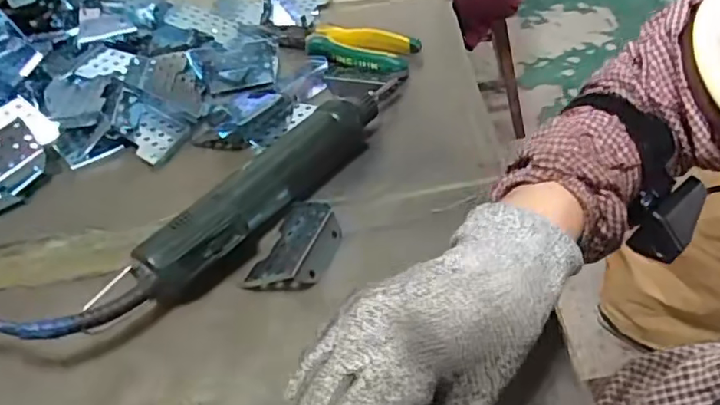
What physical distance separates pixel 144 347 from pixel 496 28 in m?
1.137

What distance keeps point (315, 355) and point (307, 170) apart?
0.209m

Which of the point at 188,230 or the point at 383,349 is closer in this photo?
the point at 383,349

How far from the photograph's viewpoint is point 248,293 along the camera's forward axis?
0.381m

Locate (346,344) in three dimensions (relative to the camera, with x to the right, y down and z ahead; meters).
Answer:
(-0.005, 0.055, 0.232)

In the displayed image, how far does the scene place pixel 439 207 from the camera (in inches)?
16.10

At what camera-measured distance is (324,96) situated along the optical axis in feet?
1.753

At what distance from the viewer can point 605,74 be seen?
374mm

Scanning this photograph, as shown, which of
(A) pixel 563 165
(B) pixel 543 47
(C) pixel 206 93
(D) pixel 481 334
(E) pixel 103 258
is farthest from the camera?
(B) pixel 543 47

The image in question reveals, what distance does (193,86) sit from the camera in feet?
1.772

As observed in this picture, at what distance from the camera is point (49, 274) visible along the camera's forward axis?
1.375ft

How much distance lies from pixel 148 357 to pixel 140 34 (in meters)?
0.387

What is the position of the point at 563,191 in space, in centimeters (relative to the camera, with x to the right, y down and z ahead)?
(10.9, -0.6, 30.5)

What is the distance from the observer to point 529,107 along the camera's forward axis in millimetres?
1643

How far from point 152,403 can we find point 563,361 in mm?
230

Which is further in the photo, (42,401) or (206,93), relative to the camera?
(206,93)

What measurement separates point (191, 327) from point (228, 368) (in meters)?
0.040

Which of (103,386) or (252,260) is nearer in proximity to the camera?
(103,386)

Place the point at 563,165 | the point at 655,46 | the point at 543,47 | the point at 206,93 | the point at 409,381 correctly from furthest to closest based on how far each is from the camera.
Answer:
the point at 543,47 > the point at 206,93 > the point at 655,46 > the point at 563,165 > the point at 409,381

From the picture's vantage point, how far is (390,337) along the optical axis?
220 millimetres

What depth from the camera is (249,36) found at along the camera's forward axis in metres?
0.595

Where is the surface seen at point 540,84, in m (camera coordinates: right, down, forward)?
(0.546, -0.355, 1.705)

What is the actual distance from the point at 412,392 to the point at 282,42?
0.453 metres
